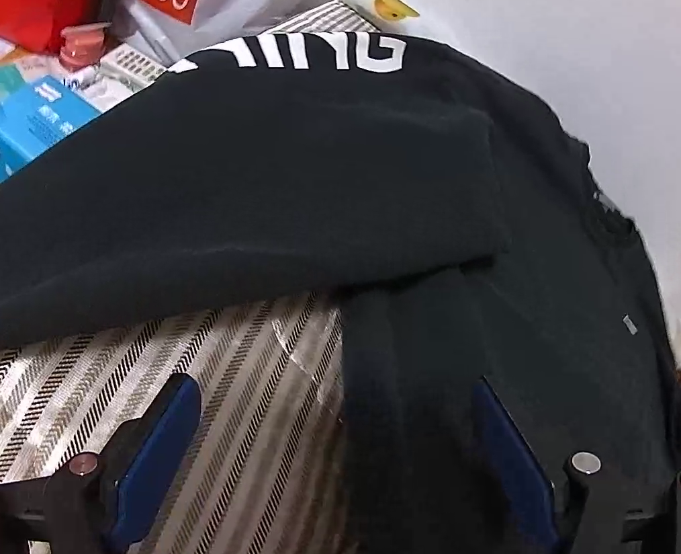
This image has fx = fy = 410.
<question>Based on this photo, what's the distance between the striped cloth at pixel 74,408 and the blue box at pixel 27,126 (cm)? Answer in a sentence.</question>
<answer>Measured in 3D, the distance from the striped cloth at pixel 74,408 to the blue box at pixel 27,126 is 24.7 centimetres.</answer>
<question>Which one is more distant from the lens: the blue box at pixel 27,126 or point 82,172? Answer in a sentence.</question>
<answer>In this photo, of the blue box at pixel 27,126 and point 82,172, the more distant one is the blue box at pixel 27,126.</answer>
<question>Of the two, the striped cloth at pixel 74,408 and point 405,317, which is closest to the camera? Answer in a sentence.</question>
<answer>Between the striped cloth at pixel 74,408 and point 405,317, the lens is nearest to the striped cloth at pixel 74,408.</answer>
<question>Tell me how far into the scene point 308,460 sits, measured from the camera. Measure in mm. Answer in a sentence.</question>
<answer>The estimated depth of point 308,460 from the camera is 127 millimetres.</answer>
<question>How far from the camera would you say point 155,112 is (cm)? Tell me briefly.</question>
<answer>The distance from the camera to point 155,112 is 15.3 centimetres.</answer>
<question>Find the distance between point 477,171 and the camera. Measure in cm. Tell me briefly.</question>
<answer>The range from the camera to point 477,171 is 24.0 centimetres.</answer>
